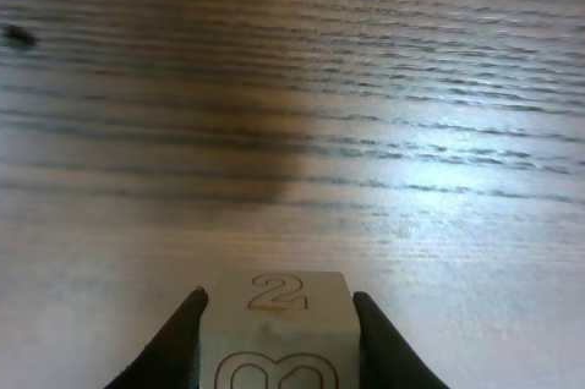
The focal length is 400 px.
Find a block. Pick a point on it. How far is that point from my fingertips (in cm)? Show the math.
Where the fingertips would meet: at (277, 313), depth ~ 9.5 cm
Block: at (279, 323), depth ~ 7.3 cm
Ahead = object depth - fingertip depth = 7.3 - 9.5 = -2.2 cm
Right of the fingertips ~ 0.1 cm
Down from the fingertips ~ -0.6 cm
Distance = sqrt(ahead**2 + right**2 + down**2) = sqrt((-2.2)**2 + 0.1**2 + (-0.6)**2) = 2.3 cm
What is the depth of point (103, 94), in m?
0.094
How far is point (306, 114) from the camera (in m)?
0.098
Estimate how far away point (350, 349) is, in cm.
7.2
